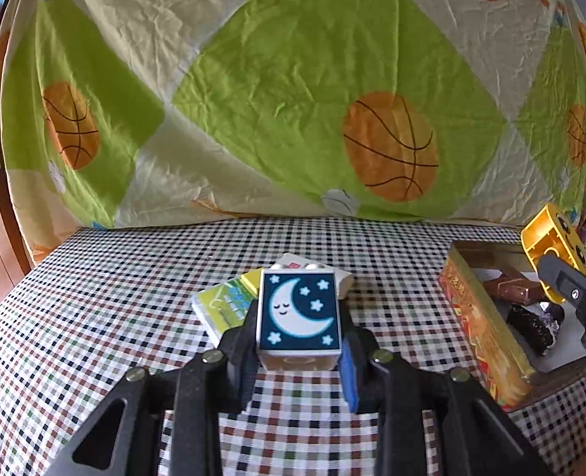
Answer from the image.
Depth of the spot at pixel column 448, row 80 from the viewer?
The camera is 27.6 centimetres from the spot at pixel column 448, row 80.

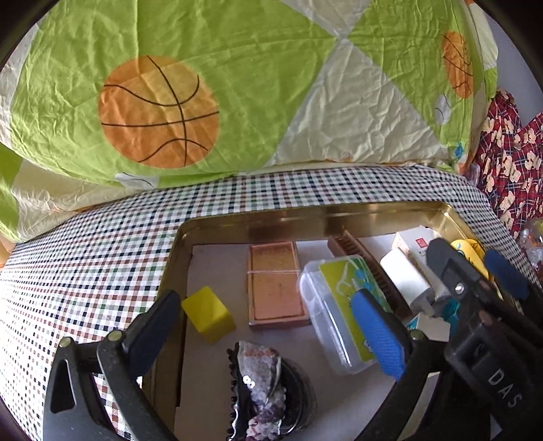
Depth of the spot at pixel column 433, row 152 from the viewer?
The camera is 29.6 centimetres from the spot at pixel column 433, row 152.

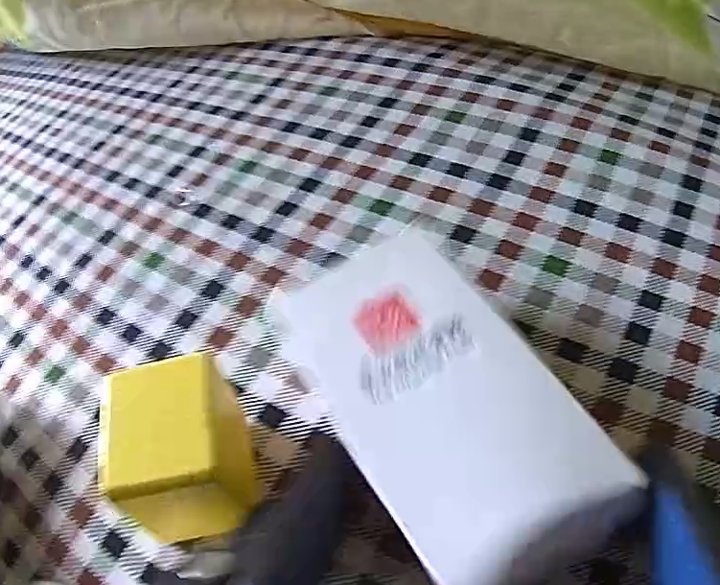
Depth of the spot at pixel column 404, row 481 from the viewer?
The camera is 9.5 centimetres from the spot at pixel column 404, row 481.

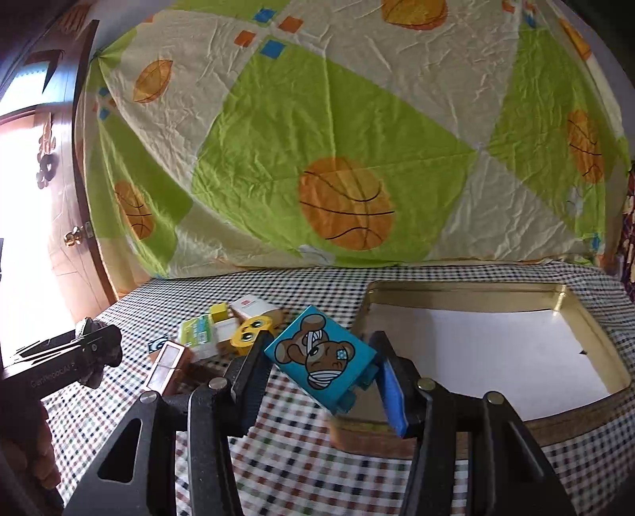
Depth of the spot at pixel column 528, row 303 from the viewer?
The camera is 23.3 centimetres from the spot at pixel column 528, row 303.

